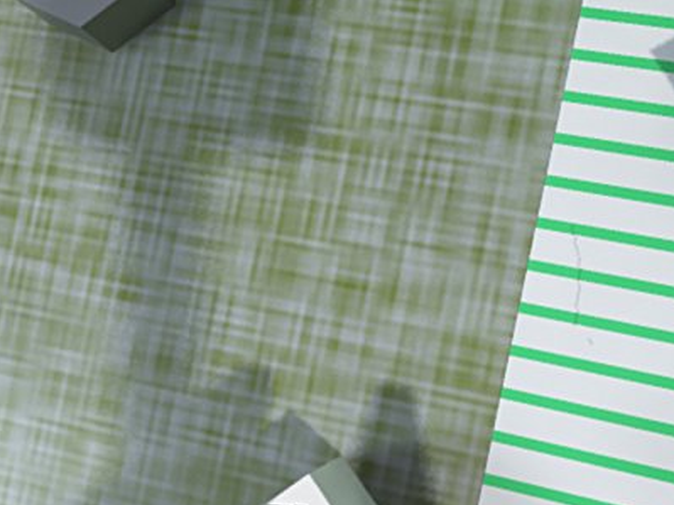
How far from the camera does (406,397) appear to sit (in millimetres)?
190

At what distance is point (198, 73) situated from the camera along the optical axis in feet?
0.681

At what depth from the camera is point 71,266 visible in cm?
20.8

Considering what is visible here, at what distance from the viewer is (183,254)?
0.203 metres

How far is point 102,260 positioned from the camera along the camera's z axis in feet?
0.677

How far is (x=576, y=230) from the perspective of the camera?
0.187 metres

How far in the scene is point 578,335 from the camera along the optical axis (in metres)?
0.185

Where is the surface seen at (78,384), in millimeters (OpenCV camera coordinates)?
(-60, 30, 204)

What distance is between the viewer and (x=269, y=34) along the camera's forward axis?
0.205m

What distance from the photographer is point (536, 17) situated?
0.639ft

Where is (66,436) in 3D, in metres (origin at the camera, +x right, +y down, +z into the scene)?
(-0.062, 0.042, 0.203)

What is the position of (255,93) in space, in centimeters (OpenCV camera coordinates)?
(-1.8, -3.6, 20.4)
